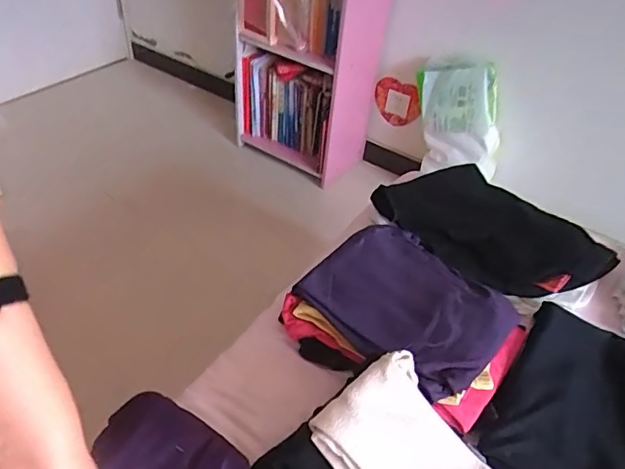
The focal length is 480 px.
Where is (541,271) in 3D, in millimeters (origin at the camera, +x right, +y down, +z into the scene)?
(335, 55, 705)

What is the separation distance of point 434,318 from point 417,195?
0.879 feet

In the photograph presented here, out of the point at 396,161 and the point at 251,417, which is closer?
the point at 251,417

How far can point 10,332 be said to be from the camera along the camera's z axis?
0.33 m

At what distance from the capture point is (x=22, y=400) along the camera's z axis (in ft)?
1.06

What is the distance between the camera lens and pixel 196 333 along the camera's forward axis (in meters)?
1.98

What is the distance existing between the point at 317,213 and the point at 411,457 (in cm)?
136.0

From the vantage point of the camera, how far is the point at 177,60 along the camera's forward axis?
2.41 meters

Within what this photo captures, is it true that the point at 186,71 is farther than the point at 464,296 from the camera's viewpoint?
Yes

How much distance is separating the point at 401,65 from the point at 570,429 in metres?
1.30

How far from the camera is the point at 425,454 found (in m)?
0.44

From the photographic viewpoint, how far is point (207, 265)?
1.95m

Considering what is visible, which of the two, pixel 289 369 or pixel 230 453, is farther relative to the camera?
pixel 289 369

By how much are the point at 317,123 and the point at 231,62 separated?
53.9 centimetres

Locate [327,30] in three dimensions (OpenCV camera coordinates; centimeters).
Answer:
(5.3, -71.6, 168.9)

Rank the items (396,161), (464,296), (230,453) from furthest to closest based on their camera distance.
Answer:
1. (396,161)
2. (464,296)
3. (230,453)

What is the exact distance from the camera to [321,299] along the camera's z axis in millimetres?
599

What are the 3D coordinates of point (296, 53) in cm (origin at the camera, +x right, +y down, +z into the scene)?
(-5.2, -59.0, 156.7)

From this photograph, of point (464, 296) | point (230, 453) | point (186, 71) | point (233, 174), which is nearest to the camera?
point (230, 453)

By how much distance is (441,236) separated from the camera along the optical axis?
74.3cm

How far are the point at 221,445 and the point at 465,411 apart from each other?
272 millimetres

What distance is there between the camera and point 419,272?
2.213 ft

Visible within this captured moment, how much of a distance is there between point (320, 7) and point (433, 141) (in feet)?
1.95
